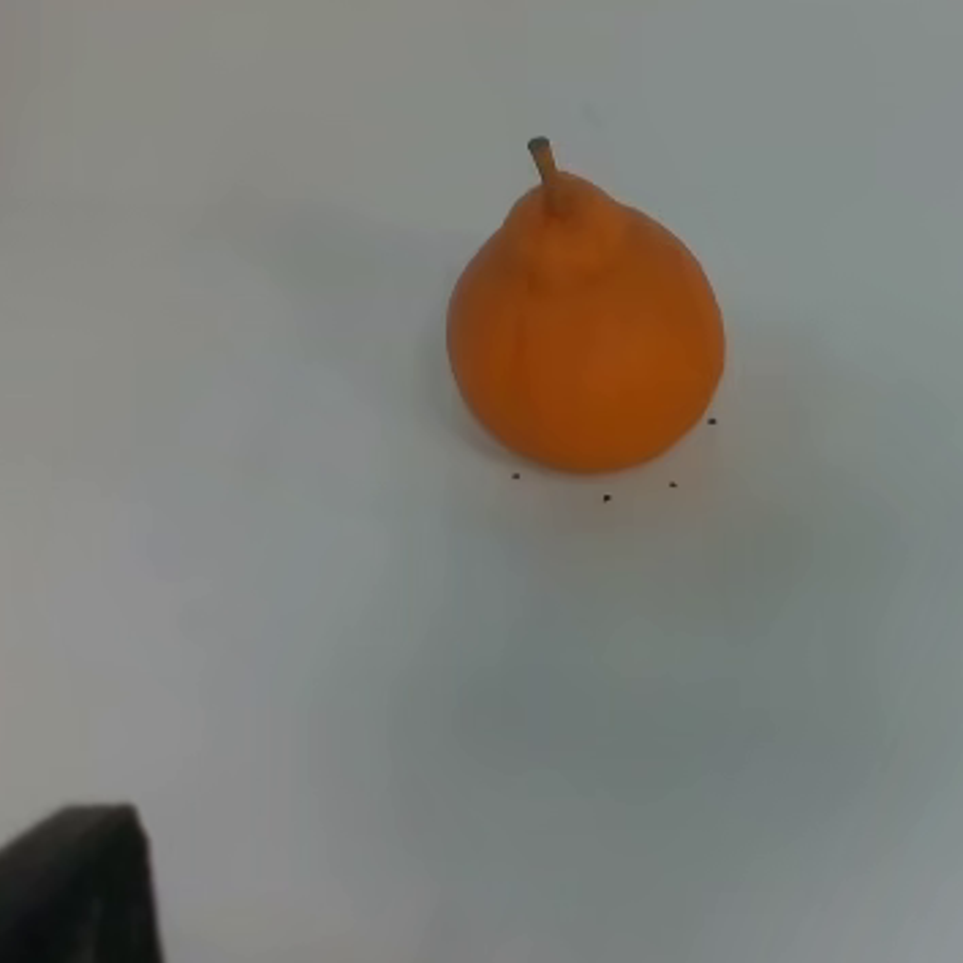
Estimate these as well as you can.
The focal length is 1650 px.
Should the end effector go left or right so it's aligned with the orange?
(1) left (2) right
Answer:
1
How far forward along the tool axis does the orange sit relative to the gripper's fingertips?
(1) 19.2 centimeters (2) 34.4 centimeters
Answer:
2
